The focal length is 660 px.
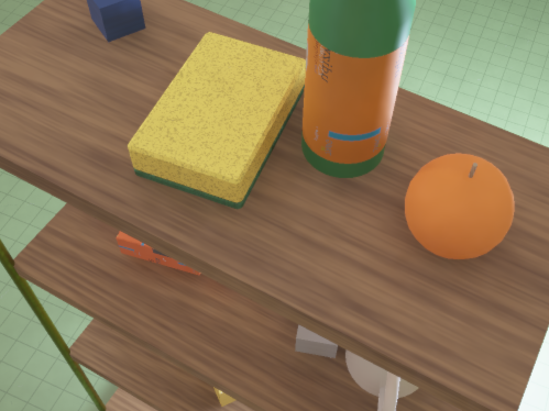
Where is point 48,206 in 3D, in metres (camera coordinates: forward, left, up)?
(1.194, 0.399, -0.001)

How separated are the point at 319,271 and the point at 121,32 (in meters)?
0.244

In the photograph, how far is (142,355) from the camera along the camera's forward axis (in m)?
0.794

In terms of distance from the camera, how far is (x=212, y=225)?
0.403 meters

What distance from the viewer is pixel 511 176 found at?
0.426m

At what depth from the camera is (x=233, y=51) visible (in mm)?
450

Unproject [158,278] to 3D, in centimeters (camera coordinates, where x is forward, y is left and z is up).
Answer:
(61.8, 10.7, -6.8)

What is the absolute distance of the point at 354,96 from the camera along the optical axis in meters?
0.364

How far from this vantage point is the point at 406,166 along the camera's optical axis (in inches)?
16.94

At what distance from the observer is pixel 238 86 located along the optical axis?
431 mm

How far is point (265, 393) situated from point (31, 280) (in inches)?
9.77

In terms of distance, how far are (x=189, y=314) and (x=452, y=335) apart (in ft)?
0.963

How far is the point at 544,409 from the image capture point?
981 millimetres

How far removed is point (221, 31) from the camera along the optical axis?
1.656 ft

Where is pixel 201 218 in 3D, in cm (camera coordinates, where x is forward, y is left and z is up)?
(40.6, 4.4, -0.8)
